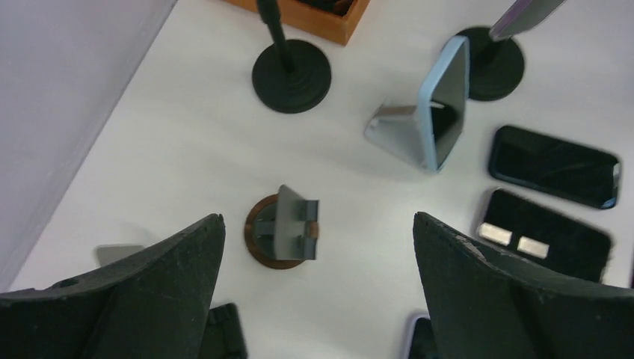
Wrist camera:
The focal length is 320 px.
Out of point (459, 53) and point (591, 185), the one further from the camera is point (591, 185).
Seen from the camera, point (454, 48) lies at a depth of 27 centimetres.
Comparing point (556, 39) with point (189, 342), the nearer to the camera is point (189, 342).
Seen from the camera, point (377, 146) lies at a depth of 43 centimetres.
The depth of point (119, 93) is 47 centimetres.
